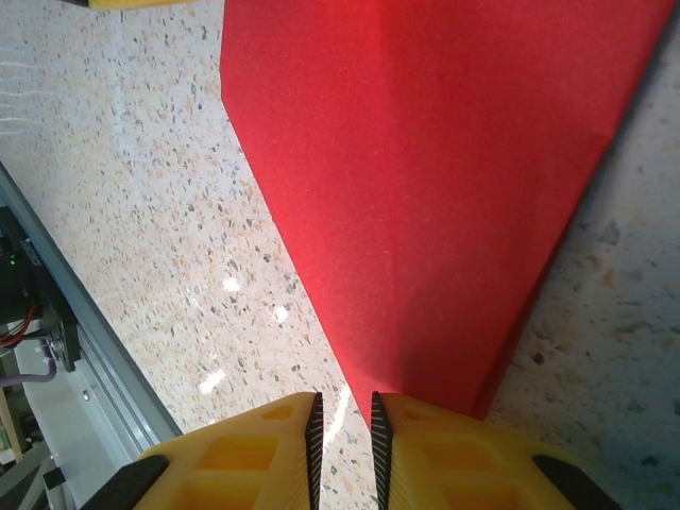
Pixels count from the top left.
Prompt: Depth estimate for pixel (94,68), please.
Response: Looks like 7.3 inches.

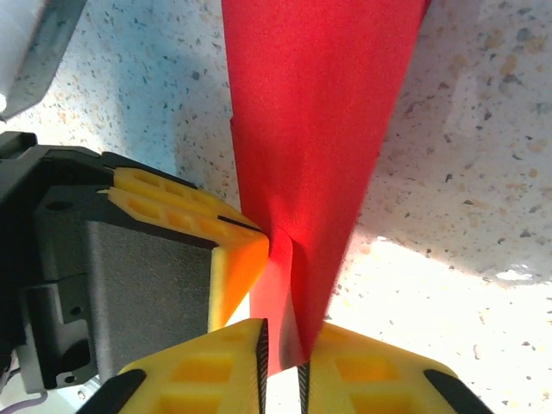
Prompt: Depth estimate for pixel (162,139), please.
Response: Looks like 6.1 inches.

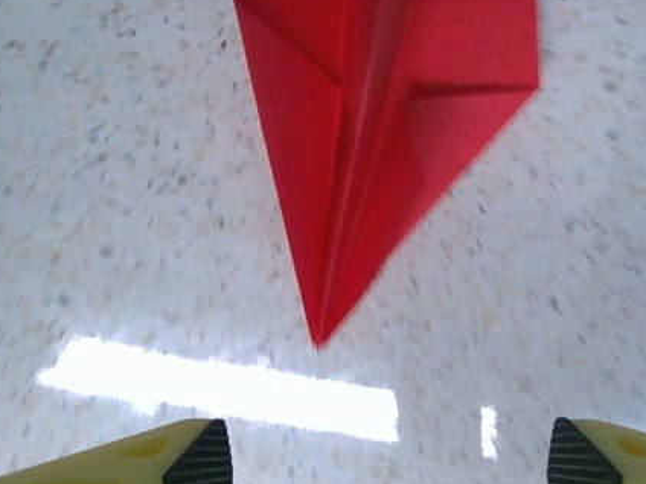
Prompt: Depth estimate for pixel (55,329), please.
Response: Looks like 9.5 inches.

